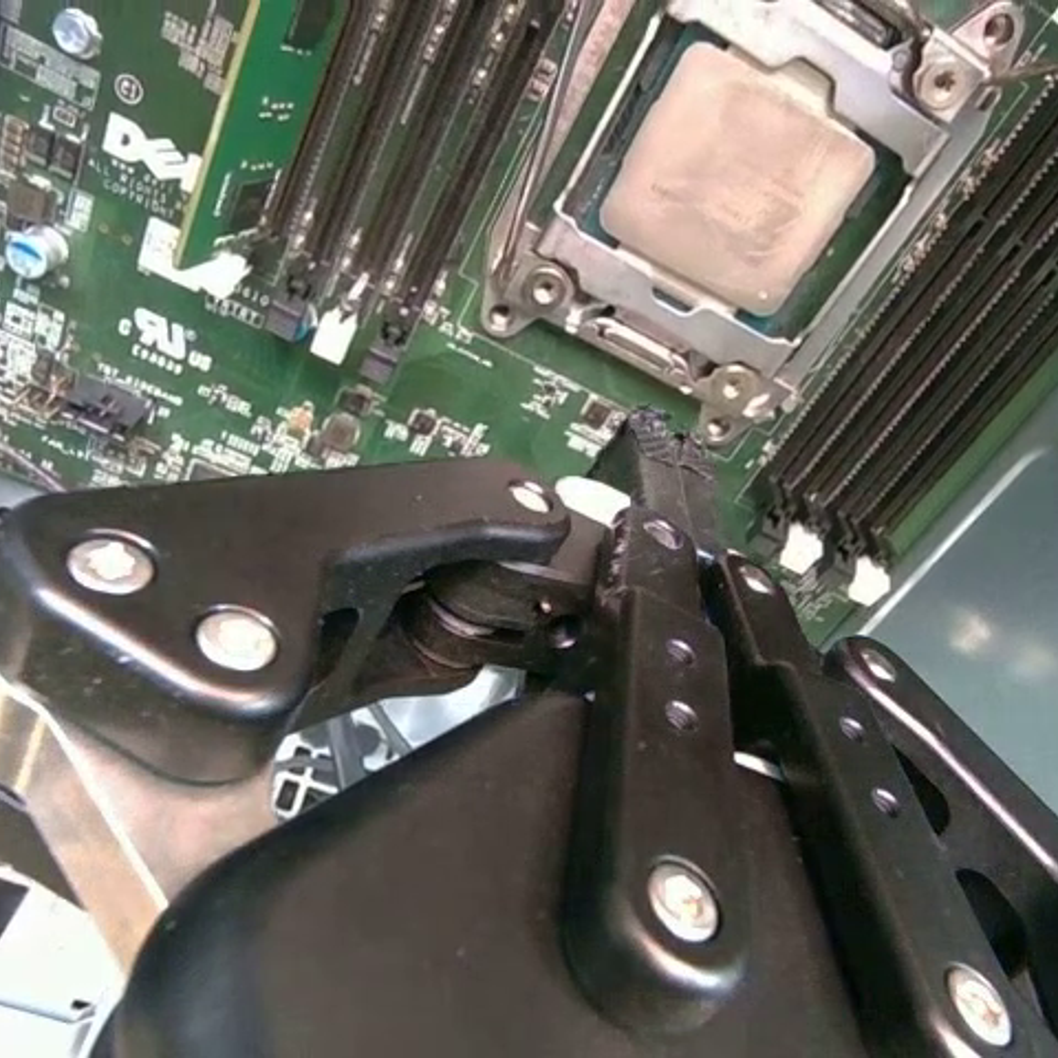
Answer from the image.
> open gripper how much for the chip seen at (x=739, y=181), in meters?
The chip seen at (x=739, y=181) is approximately 0.043 meters in width.
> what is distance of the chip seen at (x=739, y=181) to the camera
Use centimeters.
The camera sees the chip seen at (x=739, y=181) at a depth of 16.7 centimeters.
